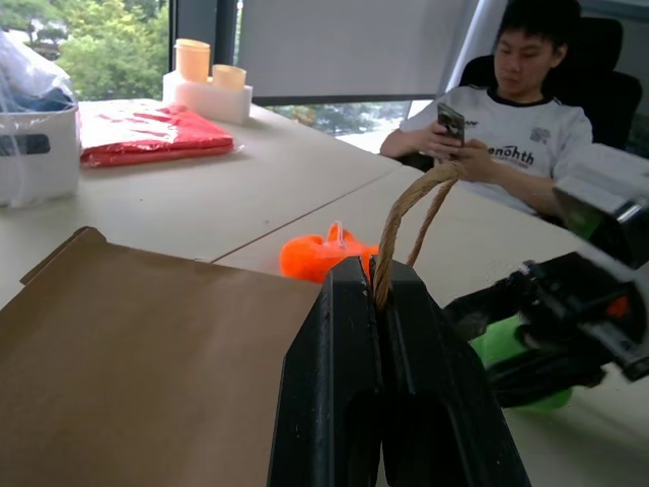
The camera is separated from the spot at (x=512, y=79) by 90.2 cm.
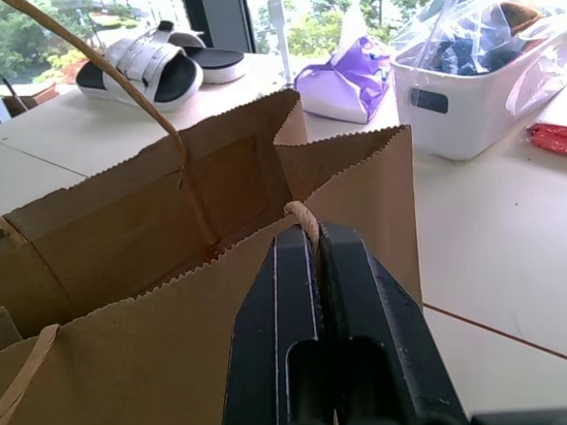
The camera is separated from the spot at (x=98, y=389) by 11.5 cm.
